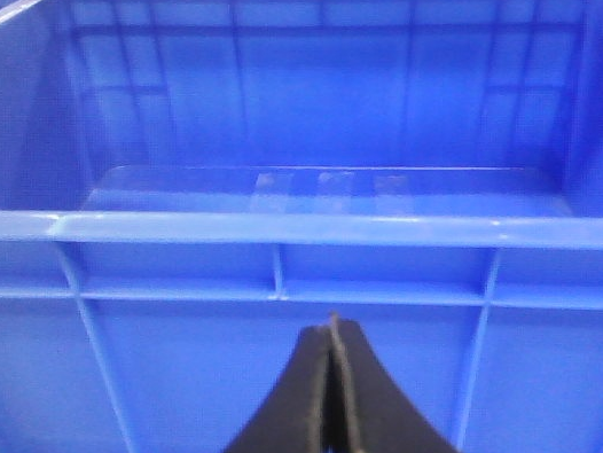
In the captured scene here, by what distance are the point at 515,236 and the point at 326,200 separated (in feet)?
1.037

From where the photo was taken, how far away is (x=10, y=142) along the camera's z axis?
38.3 cm

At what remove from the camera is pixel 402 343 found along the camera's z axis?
0.201 meters

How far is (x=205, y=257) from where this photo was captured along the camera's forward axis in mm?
182

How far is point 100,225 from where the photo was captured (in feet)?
0.582

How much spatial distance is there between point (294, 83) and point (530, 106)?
199mm

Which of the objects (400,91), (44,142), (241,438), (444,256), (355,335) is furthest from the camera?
(400,91)

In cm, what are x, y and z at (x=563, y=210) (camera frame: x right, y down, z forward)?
(21.0, -1.3, 44.9)

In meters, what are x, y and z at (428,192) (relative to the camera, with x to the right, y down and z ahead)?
(0.109, -0.029, 0.480)

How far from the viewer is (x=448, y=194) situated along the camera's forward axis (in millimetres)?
477

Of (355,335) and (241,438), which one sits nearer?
(241,438)

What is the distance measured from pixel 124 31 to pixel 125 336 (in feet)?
1.071

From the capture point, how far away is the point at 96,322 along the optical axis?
0.201m

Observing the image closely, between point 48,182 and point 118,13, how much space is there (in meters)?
0.144

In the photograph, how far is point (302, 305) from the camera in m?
0.193

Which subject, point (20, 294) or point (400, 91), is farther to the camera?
point (400, 91)

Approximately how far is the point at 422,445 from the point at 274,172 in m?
0.448

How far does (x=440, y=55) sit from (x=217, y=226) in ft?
1.108

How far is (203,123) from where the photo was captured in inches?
19.62

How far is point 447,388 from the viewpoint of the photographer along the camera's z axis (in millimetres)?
213

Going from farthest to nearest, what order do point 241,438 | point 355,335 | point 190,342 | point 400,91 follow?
point 400,91, point 190,342, point 355,335, point 241,438

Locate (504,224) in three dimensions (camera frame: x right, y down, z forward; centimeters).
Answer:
(6.1, -0.1, 16.8)
